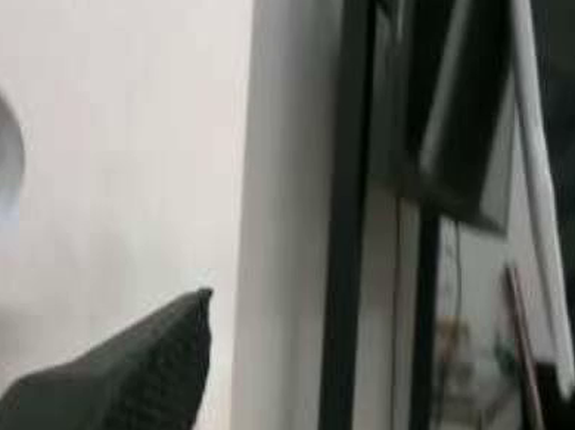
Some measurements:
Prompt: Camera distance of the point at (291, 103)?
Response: 106.2 cm

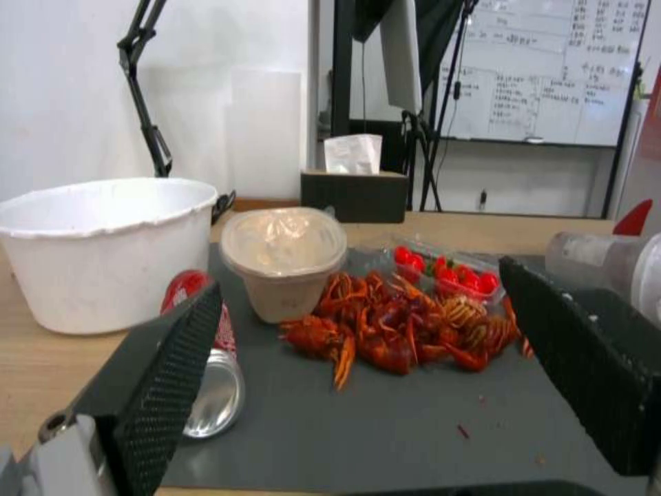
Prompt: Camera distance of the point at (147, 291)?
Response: 35.5 cm

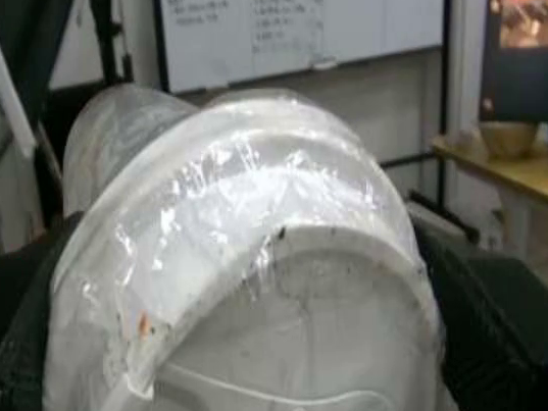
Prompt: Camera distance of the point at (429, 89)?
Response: 302.1 cm

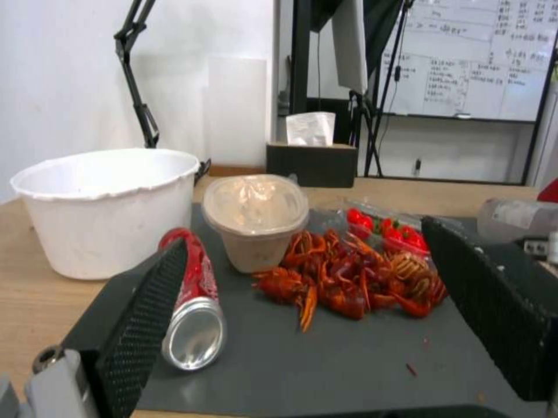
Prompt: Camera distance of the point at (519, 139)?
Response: 273.7 cm

